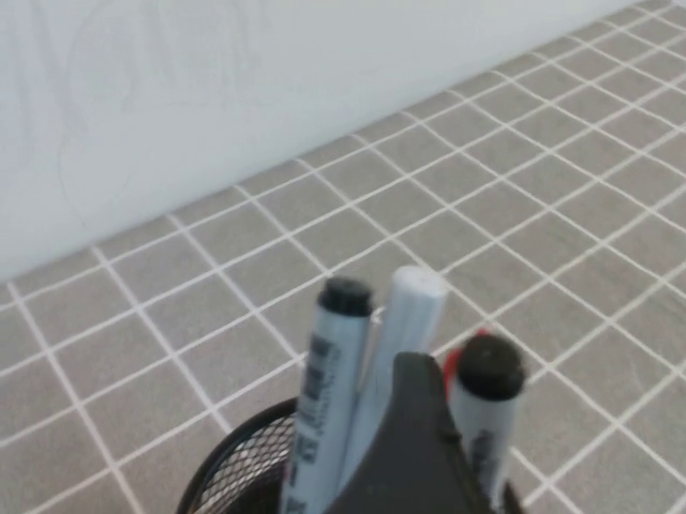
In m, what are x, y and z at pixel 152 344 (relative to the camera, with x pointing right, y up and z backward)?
(-0.111, -0.047, -0.378)

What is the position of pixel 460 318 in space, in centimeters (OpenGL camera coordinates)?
(6.8, -3.3, -38.7)

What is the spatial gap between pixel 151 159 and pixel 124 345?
0.127 m

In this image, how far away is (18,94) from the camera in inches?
14.03

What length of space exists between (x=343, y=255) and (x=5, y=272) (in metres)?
0.212

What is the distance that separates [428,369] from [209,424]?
252mm

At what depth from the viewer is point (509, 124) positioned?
1.748 feet

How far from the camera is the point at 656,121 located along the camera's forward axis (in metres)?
0.523

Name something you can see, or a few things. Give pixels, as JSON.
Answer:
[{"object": "white pen", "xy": [405, 317]}, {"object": "black cap", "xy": [346, 297]}]

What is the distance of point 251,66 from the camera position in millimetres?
437

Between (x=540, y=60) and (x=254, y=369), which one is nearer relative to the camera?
(x=254, y=369)

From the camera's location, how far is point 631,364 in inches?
14.09

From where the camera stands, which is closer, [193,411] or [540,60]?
[193,411]

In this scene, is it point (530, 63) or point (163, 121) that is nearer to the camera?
point (163, 121)

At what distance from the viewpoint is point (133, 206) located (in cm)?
44.3

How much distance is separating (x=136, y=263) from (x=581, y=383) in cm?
28.2

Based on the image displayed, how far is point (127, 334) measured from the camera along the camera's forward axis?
38.5cm

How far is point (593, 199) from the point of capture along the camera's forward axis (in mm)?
459
